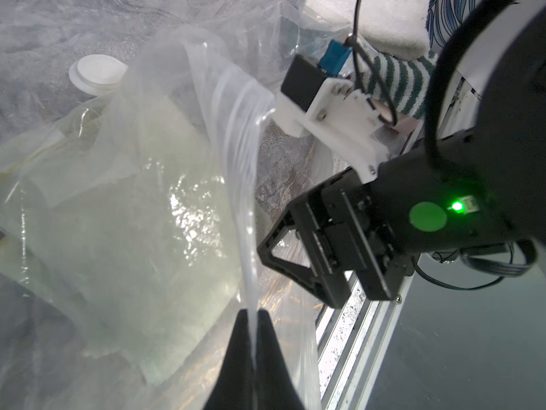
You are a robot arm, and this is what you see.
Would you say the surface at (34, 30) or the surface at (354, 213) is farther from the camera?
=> surface at (34, 30)
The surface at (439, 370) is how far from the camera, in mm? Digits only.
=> 305
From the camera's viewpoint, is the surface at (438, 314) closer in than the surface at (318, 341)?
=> no
